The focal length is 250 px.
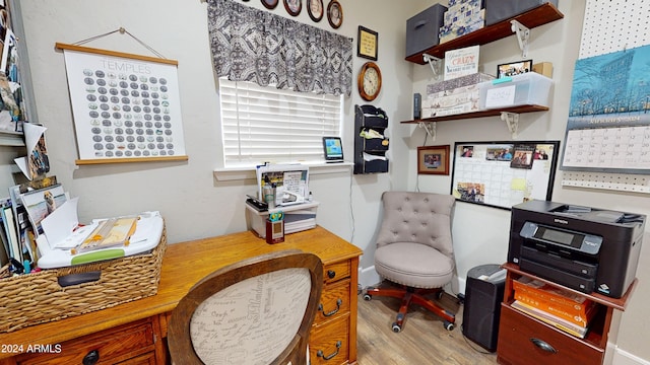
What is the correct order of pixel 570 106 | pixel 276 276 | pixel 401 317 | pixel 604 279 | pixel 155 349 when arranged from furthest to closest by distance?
pixel 401 317 > pixel 570 106 > pixel 604 279 > pixel 155 349 > pixel 276 276

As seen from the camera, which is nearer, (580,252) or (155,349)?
(155,349)

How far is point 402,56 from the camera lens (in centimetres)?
227

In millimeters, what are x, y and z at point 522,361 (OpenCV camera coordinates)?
(1115, 1012, 1392)

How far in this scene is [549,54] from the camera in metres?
1.56

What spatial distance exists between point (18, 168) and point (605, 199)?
2836mm

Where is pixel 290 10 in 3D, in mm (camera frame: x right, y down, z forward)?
(-225, -1140, 1633)

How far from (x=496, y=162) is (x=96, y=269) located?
2335 millimetres

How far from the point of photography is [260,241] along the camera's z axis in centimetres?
143

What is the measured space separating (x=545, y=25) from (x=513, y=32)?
166 millimetres

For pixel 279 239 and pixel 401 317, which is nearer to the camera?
pixel 279 239

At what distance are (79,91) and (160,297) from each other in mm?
1024

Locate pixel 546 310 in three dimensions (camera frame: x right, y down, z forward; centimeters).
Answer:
(119, 69, 132)

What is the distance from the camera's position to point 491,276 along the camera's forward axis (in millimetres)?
1654

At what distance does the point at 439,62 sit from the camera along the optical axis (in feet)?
6.95

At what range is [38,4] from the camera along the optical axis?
1050 mm

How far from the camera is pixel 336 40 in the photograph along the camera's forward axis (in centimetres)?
182

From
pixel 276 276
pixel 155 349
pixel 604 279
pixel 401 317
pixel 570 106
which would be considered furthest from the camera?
pixel 401 317

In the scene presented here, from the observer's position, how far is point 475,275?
1.69 metres

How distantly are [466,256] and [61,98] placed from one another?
9.15 feet

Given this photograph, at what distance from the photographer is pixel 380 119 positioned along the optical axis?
208cm

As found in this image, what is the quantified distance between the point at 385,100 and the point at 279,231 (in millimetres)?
1527

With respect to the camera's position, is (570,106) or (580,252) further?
(570,106)
